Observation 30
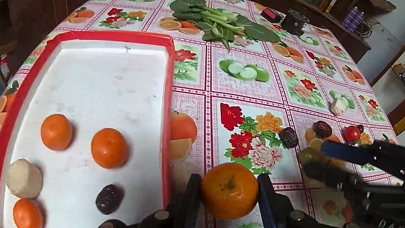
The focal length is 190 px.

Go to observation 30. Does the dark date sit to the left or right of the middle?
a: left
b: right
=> a
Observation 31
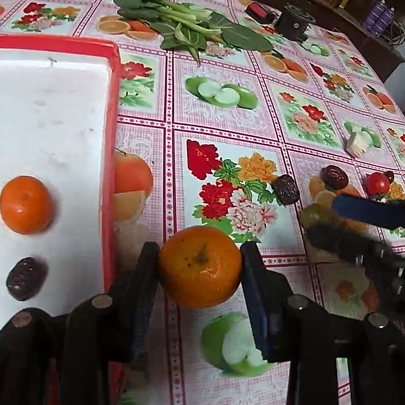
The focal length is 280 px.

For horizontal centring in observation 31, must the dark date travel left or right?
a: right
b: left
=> a
